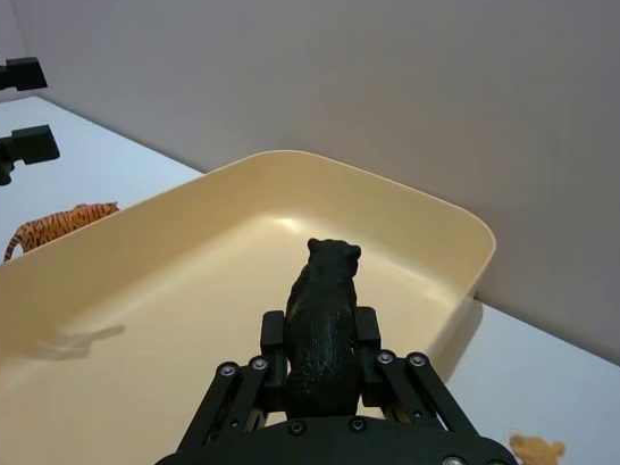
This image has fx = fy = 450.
What depth does the camera see the panther @ [324, 299] at? Answer in a sentence. Answer: The camera sees the panther @ [324, 299] at a depth of 16.3 cm.
Compute the depth of the tan toy @ [537, 457] in camera coordinates. Answer in a sentence. Answer: Seen from the camera, the tan toy @ [537, 457] lies at a depth of 22.4 cm.
Could you work out the distance between the point at [53, 355] and the tan toy @ [537, 457]? Answer in a sentence. Answer: The distance of the point at [53, 355] from the tan toy @ [537, 457] is about 32.3 cm.
Quick one: depth of the point at [524, 198]? Answer in a sentence. Answer: The camera sees the point at [524, 198] at a depth of 35.7 cm.
Which is the far one, the point at [521, 27] or the point at [308, 122]? Answer in a sentence. Answer: In this photo, of the point at [521, 27] and the point at [308, 122], the more distant one is the point at [308, 122].
What's the depth of the point at [144, 117] in this frame? Answer in a sentence. Answer: In this image, the depth of the point at [144, 117] is roughly 60.4 cm.
